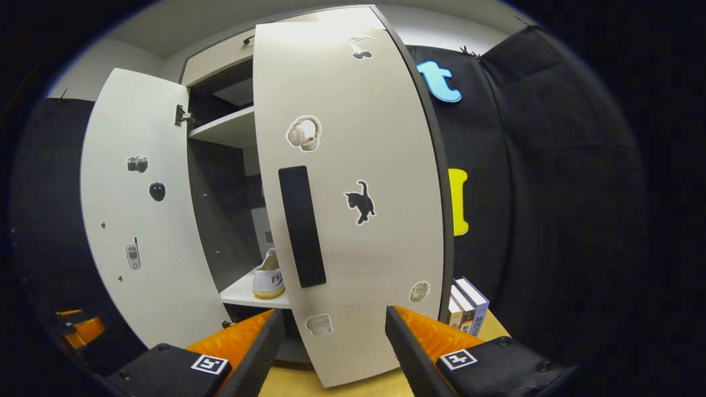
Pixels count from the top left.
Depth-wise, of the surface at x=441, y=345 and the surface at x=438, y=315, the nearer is the surface at x=441, y=345.
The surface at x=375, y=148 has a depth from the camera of 29.6 centimeters.
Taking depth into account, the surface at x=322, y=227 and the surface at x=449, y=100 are 87.5 centimeters apart.
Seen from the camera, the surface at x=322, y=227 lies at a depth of 28.6 centimeters.
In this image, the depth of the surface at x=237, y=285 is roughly 44.7 centimeters.
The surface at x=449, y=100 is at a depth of 78.4 centimeters.
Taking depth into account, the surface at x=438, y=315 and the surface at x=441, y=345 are 32.6 centimeters apart.
